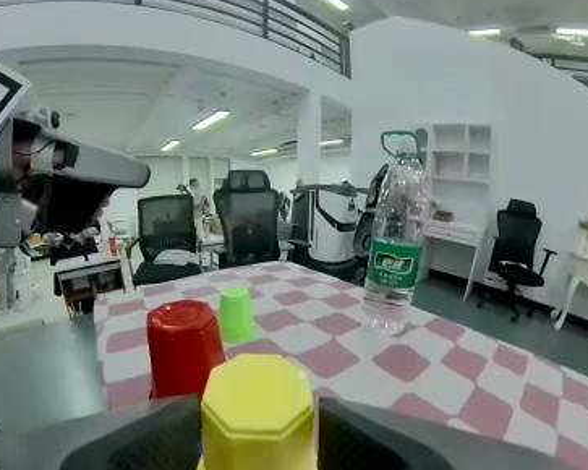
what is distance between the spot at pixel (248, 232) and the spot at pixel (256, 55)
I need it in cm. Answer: Just about 213.9 centimetres.
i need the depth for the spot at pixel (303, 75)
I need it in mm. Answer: Estimated at 3024 millimetres.
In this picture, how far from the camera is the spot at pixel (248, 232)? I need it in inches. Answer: It's roughly 72.5 inches from the lens.
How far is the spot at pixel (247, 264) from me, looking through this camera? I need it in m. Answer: I'd estimate 1.808 metres.
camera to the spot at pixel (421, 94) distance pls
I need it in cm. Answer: Around 291.2 centimetres.
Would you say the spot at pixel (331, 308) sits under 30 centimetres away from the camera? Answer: no
